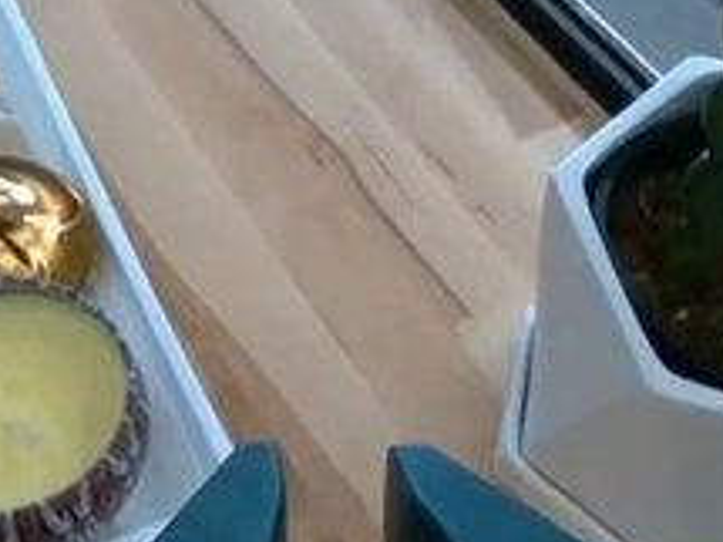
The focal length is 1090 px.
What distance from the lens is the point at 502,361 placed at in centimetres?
46.0

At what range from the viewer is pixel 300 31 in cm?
56.3

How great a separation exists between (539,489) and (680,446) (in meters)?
0.095

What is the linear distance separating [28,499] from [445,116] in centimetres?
36.4

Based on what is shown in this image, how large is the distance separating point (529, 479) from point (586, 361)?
3.33 inches

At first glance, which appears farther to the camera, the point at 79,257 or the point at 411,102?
the point at 411,102

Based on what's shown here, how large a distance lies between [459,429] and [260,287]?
10.2 centimetres

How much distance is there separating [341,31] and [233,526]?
1.648ft

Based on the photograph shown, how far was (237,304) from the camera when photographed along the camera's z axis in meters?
0.462

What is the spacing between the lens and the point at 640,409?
1.015 feet

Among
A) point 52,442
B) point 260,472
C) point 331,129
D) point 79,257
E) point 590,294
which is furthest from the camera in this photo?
point 331,129

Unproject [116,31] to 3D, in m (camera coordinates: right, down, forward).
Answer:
(-0.124, -0.119, 0.550)

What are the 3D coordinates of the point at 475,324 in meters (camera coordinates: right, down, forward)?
(0.047, 0.023, 0.470)

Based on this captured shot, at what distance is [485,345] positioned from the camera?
18.29 inches

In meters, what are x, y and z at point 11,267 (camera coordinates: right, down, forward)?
(-0.084, -0.001, 0.259)

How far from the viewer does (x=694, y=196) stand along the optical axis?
1.098 ft

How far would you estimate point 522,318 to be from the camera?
0.463 metres

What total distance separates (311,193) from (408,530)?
411 millimetres

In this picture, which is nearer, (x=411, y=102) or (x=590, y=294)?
(x=590, y=294)

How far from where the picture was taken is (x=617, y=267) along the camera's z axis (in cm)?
32.1

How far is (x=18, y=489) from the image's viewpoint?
21.3 centimetres

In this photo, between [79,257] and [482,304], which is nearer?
[79,257]

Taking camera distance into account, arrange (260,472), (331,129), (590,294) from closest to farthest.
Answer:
(260,472) → (590,294) → (331,129)
